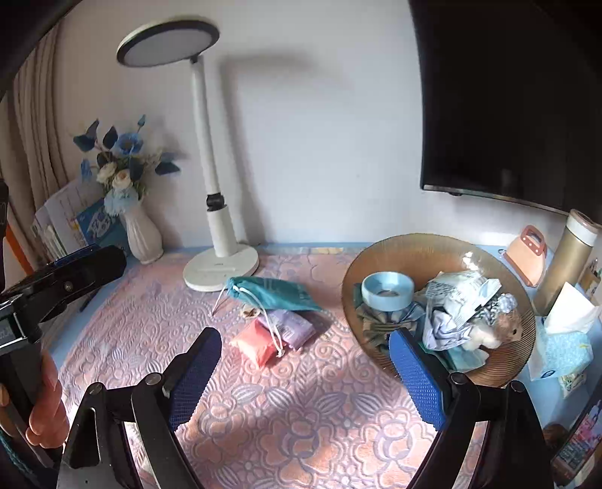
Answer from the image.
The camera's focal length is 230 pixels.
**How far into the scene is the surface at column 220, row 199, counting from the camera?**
The surface at column 220, row 199 sits about 16.4 in away.

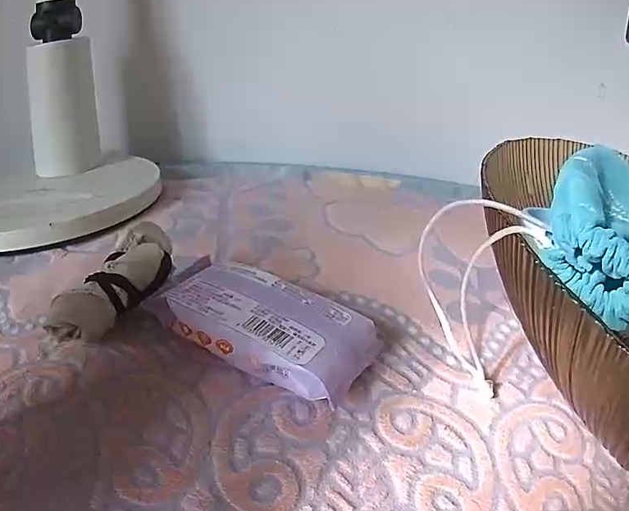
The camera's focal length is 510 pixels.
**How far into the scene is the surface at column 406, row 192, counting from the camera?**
The surface at column 406, row 192 sits about 14.1 in away.

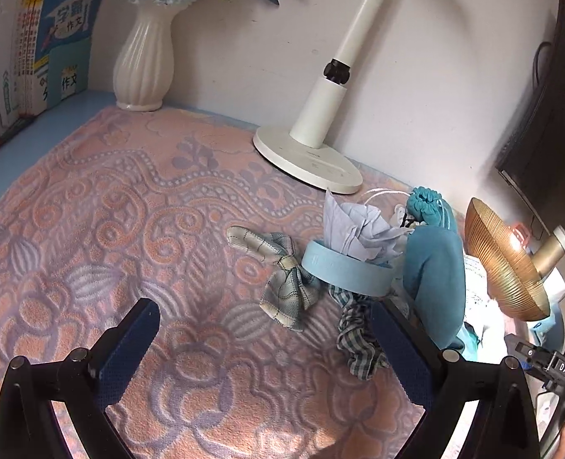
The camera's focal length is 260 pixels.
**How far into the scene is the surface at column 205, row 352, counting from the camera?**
The surface at column 205, row 352 sits about 4.9 in away.

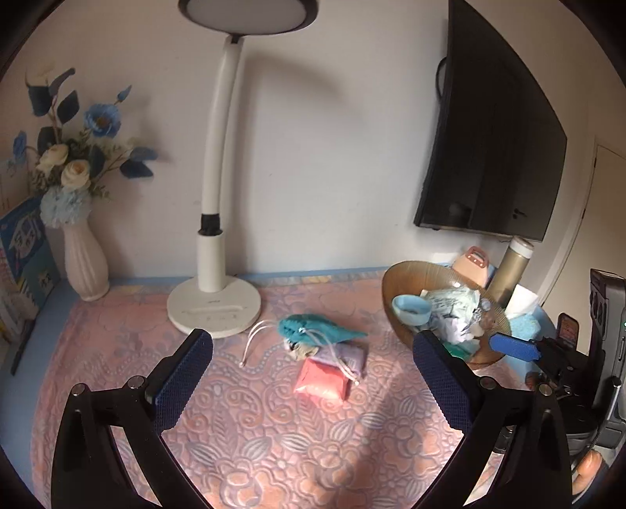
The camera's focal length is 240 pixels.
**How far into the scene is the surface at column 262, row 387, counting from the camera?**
The surface at column 262, row 387 sits about 10.6 in away.

